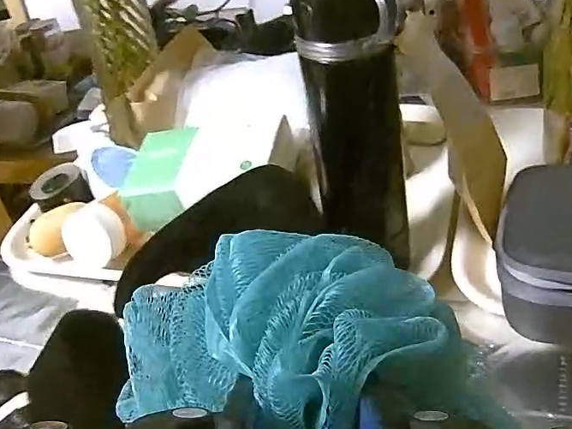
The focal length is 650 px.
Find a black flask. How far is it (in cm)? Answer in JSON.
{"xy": [343, 4], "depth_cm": 37.1}
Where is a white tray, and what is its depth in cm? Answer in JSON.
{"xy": [477, 252], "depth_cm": 49.6}
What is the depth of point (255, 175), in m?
0.449
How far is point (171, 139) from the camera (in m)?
0.560
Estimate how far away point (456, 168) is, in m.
0.490
